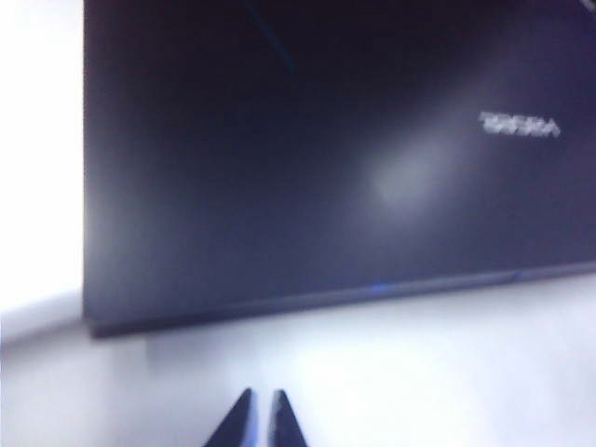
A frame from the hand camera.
How far away from the viewer does pixel x=105, y=230 sit? Answer in a sentence. It's about 111 mm away.
If I'm looking through this camera, how far away is pixel x=563, y=65? Tell me briefly. Close to 260 mm.
In terms of depth, which comes first from the camera: pixel x=304, y=140 or pixel x=278, y=291? Answer in a sentence. Pixel x=278, y=291 is closer.
Compute the depth of pixel x=353, y=86 in camera coordinates. Tell me briefly. Somewhere near 181 mm.
